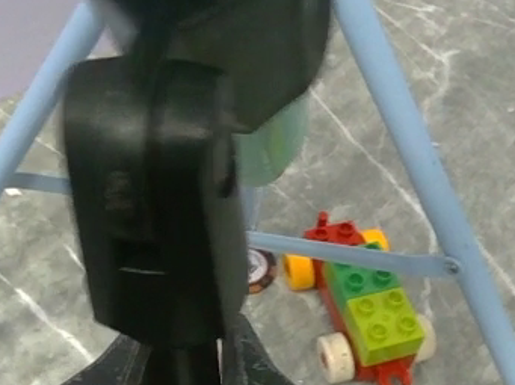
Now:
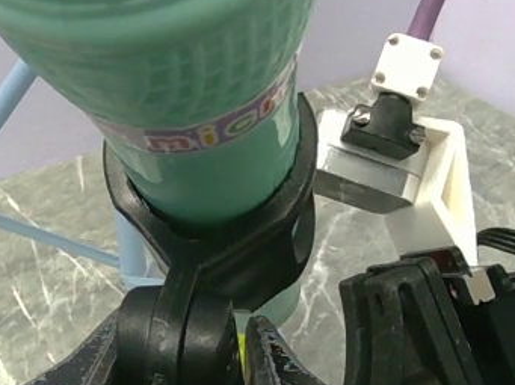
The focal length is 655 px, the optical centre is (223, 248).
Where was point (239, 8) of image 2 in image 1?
moved
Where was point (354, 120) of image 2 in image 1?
out of view
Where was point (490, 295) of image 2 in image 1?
out of view
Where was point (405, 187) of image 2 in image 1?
out of view
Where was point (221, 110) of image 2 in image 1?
moved
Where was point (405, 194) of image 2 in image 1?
out of view
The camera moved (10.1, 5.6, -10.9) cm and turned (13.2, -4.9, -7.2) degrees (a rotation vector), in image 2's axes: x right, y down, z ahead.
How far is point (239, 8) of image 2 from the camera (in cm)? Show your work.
In image 1: it moved, so can't triangulate
Depth by eye ≈ 6.8 cm
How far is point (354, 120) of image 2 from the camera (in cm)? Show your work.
In image 1: out of view, so can't triangulate
Depth by eye ≈ 21.1 cm
